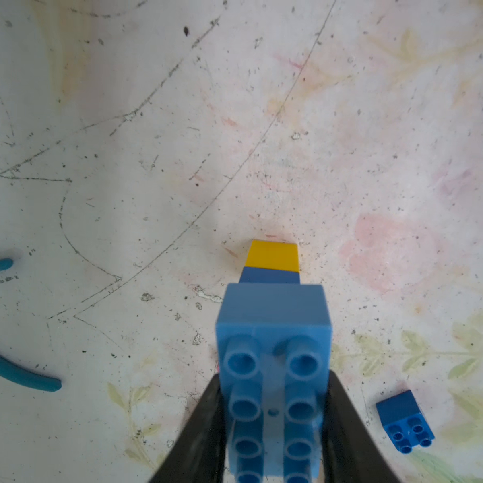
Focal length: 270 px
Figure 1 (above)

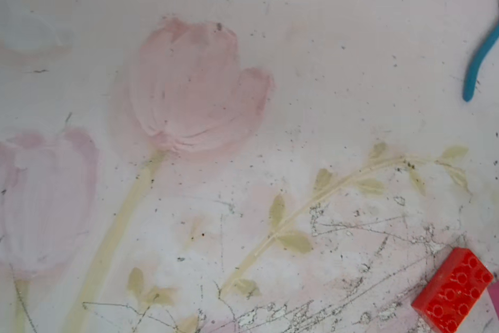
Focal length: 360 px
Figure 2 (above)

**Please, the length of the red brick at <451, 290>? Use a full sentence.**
The longest visible dimension of the red brick at <451, 290> is 6.4 centimetres.

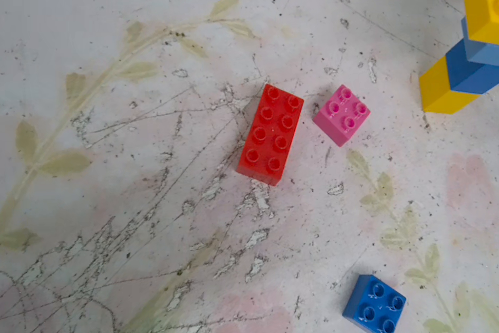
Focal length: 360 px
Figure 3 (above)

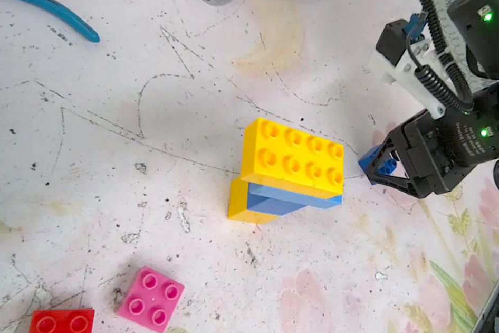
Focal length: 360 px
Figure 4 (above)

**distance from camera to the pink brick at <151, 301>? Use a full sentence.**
The camera's distance to the pink brick at <151, 301> comes out to 23.8 centimetres.

